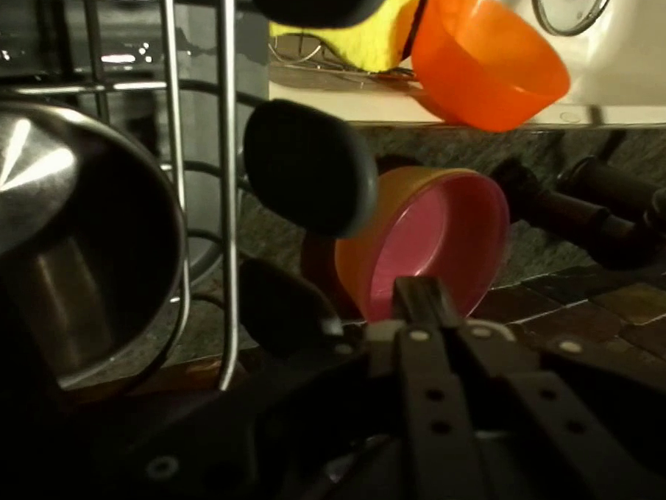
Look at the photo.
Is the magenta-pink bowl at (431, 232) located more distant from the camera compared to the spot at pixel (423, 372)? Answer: Yes
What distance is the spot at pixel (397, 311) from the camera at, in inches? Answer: 6.0 inches
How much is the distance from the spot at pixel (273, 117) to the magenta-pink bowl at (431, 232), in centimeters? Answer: 23.7 centimeters
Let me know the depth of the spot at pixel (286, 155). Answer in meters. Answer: 0.172 meters
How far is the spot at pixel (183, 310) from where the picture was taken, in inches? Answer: 8.4 inches
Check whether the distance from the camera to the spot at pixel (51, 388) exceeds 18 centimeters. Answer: No
